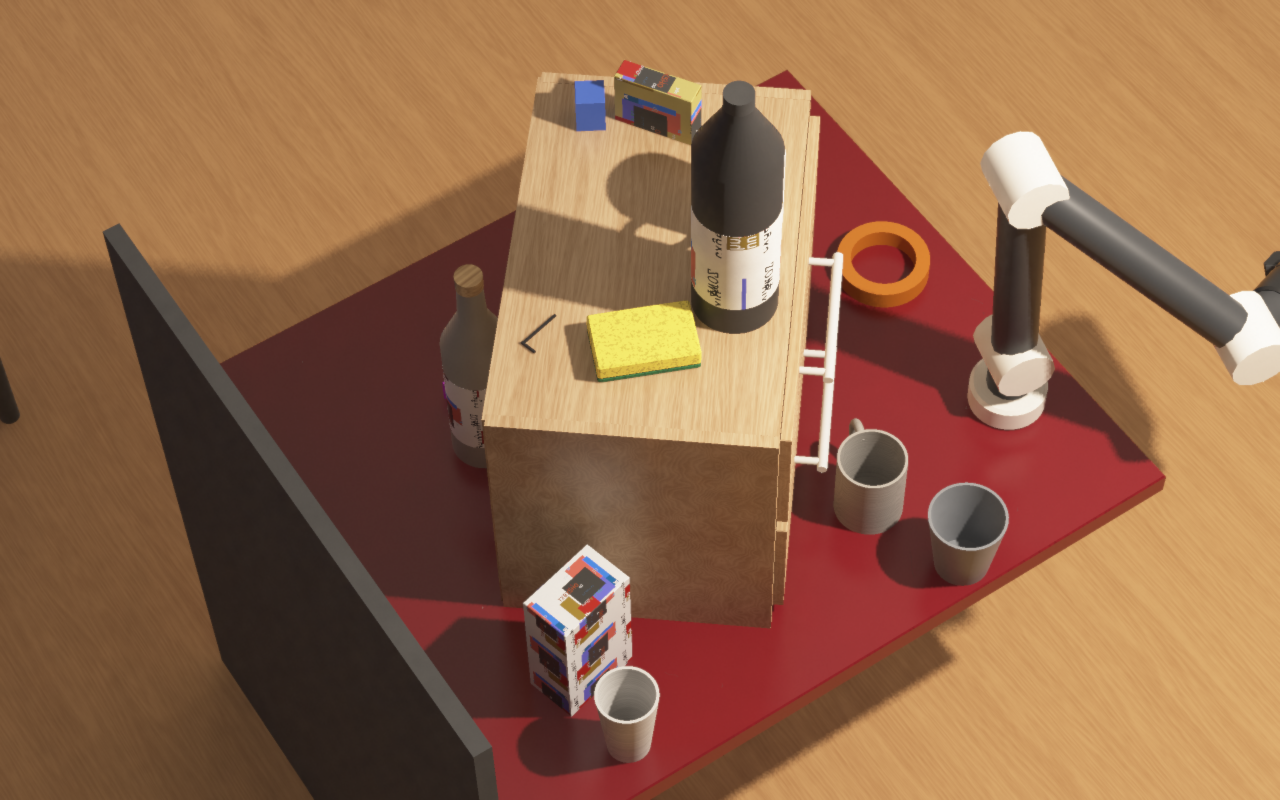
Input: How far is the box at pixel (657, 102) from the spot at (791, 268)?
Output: 23 cm
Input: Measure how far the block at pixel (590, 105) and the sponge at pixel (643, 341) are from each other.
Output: 30 cm
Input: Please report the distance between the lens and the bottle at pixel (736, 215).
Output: 261 cm
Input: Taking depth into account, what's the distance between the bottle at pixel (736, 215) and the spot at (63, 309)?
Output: 166 cm
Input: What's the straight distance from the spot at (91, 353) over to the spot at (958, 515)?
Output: 149 cm
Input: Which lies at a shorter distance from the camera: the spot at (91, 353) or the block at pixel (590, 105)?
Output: the block at pixel (590, 105)
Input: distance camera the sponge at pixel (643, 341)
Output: 273 cm
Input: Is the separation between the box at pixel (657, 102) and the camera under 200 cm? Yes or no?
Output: no
